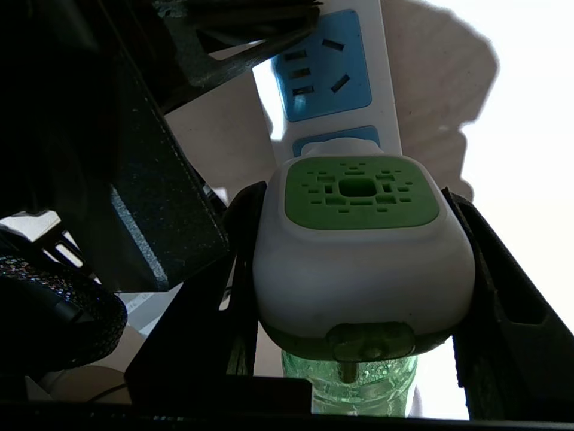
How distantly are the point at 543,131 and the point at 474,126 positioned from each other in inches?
1.26

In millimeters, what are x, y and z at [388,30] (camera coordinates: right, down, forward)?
(45, -81, 165)

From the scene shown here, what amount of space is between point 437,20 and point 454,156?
0.197ft

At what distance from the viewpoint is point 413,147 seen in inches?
7.03

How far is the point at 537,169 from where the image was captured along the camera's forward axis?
6.71 inches

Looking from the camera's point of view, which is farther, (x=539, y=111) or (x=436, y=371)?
(x=436, y=371)

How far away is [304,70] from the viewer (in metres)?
0.174

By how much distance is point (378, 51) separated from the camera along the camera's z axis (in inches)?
6.38

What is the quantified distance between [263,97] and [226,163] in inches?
1.49

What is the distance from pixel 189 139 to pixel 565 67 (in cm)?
17.6

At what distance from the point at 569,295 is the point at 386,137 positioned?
0.129 meters

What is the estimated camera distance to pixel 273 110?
7.18 inches

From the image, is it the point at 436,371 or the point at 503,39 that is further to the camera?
the point at 436,371

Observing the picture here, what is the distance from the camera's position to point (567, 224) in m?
0.176

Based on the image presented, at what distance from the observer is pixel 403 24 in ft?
0.534

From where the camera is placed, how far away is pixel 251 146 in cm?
19.1

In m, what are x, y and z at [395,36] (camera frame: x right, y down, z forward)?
(0.048, -0.079, 0.165)

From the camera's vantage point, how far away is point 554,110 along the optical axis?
16.2 centimetres

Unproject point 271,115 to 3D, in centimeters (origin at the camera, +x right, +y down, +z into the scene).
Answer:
(-0.7, -4.7, 18.3)

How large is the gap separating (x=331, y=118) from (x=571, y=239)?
0.134m
